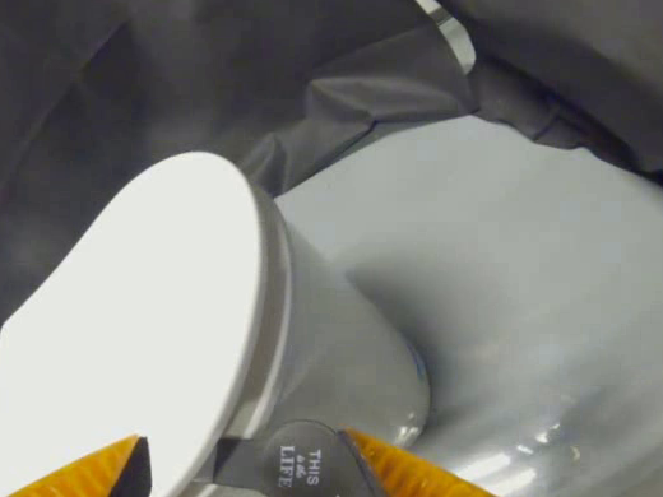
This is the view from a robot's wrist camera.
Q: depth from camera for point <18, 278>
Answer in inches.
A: 34.3 in or so.
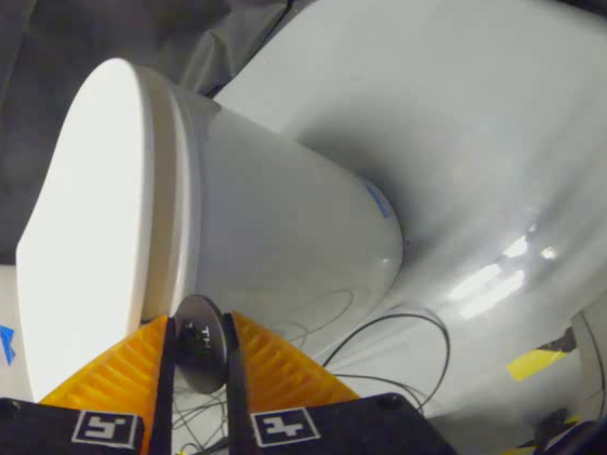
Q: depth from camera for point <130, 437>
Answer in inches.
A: 2.3 in or so.
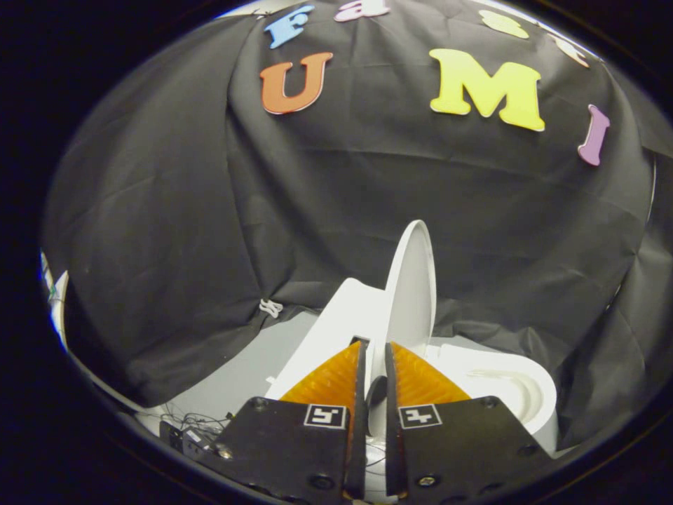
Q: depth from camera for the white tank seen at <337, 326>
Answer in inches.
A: 15.6 in or so.
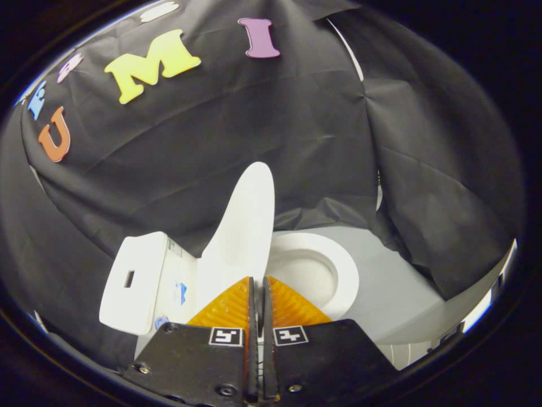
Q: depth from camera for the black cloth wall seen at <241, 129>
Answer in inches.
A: 29.9 in or so.
